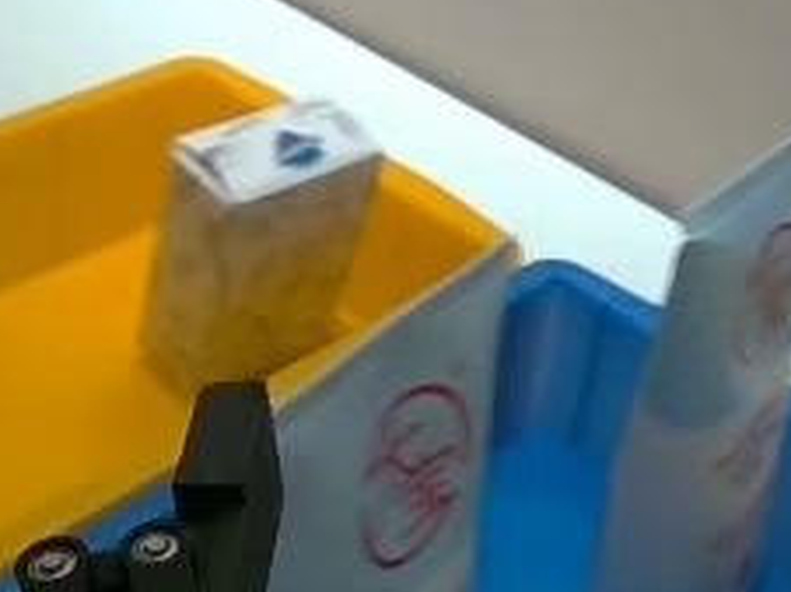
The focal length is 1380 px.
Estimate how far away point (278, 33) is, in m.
0.69
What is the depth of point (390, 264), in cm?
48.7
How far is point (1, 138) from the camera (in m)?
0.47
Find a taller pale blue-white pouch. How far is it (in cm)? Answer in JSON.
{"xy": [712, 348], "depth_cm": 31.3}
